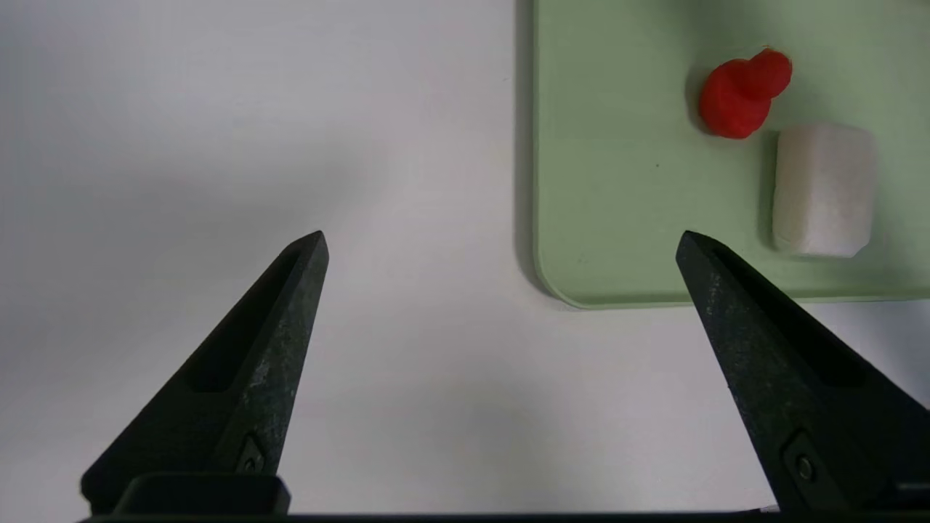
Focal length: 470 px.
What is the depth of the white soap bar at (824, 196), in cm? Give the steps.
Actual size ≈ 8.4 cm
Opposite edges: (820, 255), (830, 123)
Apparent size = √((830 - 820)² + (255 - 123)²) = 132 px
Depth = focal length × actual size / apparent size = 470 × 8.4 / 132 = 29.9 cm
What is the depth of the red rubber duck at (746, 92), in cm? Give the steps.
Actual size ≈ 4.1 cm
Opposite edges: (713, 70), (769, 107)
Apparent size = √((769 - 713)² + (107 - 70)²) = 67 px
Depth = focal length × actual size / apparent size = 470 × 4.1 / 67 = 28.8 cm
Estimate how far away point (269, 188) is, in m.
0.23
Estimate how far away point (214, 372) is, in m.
0.08
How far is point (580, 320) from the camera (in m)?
0.28
